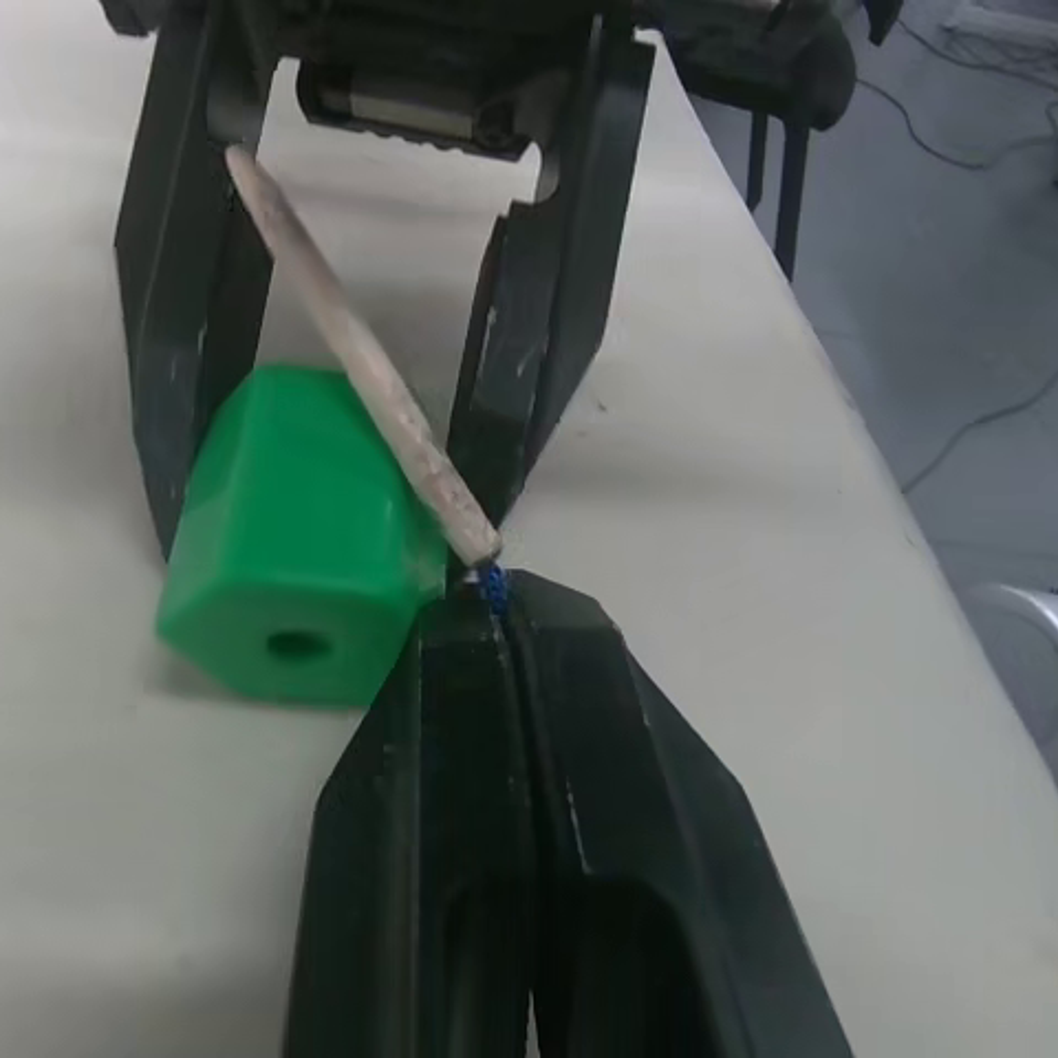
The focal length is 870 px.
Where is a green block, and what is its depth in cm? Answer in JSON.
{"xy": [309, 556], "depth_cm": 8.6}
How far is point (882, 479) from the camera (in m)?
0.148
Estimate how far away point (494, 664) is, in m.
0.073
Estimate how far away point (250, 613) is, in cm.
8.7
